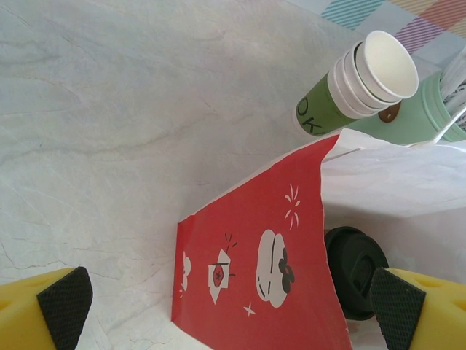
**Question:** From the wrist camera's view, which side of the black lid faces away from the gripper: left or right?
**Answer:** right

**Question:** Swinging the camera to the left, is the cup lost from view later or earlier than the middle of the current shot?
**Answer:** earlier

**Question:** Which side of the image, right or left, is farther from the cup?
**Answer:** left

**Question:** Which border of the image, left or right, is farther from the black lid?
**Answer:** left

